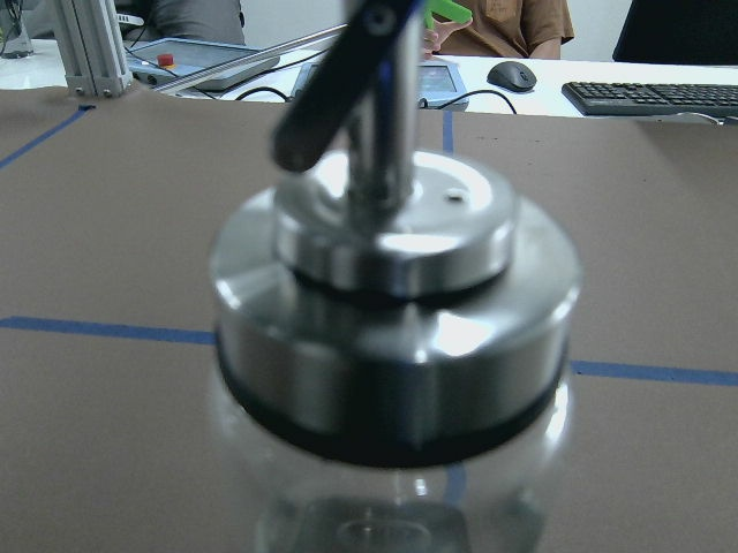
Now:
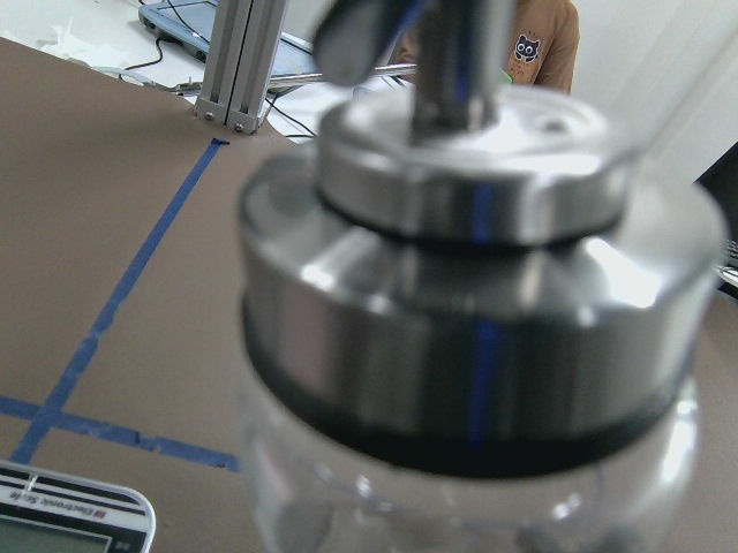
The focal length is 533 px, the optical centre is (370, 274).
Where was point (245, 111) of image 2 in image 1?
[106, 75]
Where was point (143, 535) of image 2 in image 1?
out of view
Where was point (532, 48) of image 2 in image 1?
out of view
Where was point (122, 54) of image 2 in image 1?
hidden
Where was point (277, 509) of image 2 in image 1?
out of view
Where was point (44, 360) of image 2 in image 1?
out of view
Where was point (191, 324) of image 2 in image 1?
out of view
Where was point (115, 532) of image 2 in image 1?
out of view
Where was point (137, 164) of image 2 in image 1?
out of view
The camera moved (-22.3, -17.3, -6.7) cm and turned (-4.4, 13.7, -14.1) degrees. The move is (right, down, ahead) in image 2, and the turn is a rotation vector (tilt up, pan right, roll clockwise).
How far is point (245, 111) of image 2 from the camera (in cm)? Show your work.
Same point in image 1: (106, 75)
Lens distortion: small
Without the rotation = (106, 75) rotated by (4.4, -13.7, 14.1) degrees = (-14, -98)
Parallax in x = -14 − 245 = -259 px
Pixels from centre = -14 − 370 = -384 px
Depth = (focal length × move right − pixels from centre × move ahead) ÷ parallax = (533 × (-22.3) − (-384) × (-6.7)) ÷ (-259) = (-11885.9 − 2572.8) ÷ (-259) = -14458.7 ÷ (-259) = 55.8 cm
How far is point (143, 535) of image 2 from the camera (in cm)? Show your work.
Same point in image 1: out of view, so can't triangulate
Estimated depth ≈ 24.3 cm
